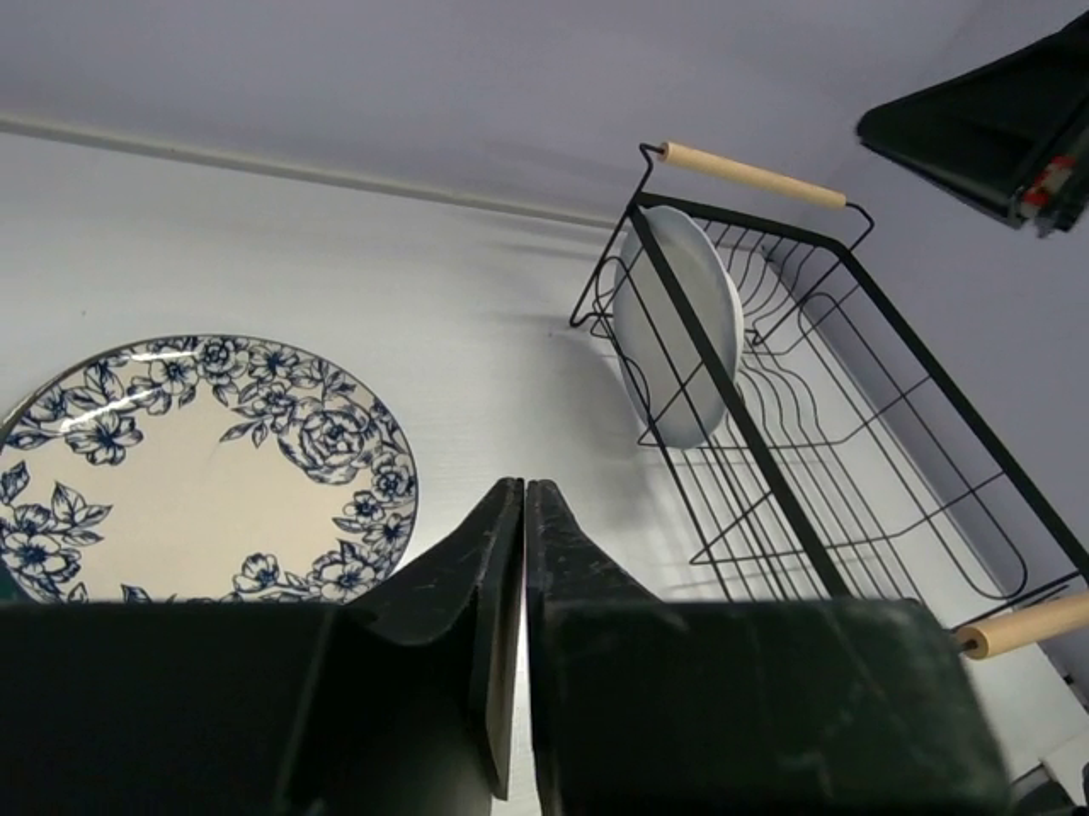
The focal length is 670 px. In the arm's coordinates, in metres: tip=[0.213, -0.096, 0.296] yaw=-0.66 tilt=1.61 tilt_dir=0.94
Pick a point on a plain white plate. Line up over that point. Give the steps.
Plain white plate: pixel (644, 310)
Spot straight below the gripper: (311, 781)
Gap right in the image ≈ 0.178 m
Gap up in the image ≈ 0.361 m
Image right, in the arm's axes = (cos(yaw), sin(yaw)) = (cos(-0.66), sin(-0.66)) = (0.790, -0.613)
Image up, in the arm's axes = (-sin(yaw), cos(yaw)) = (0.613, 0.790)
Move = gap right * image right + gap up * image up = 0.178 * (0.790, -0.613) + 0.361 * (0.613, 0.790) = (0.362, 0.176) m
Target = tip + move = (0.213, -0.096) + (0.362, 0.176) = (0.575, 0.080) m
Distance to move = sqrt(0.362^2 + 0.176^2) = 0.403 m
Lined up before the move (within 0.02 m)? 0.403 >= 0.02, so no
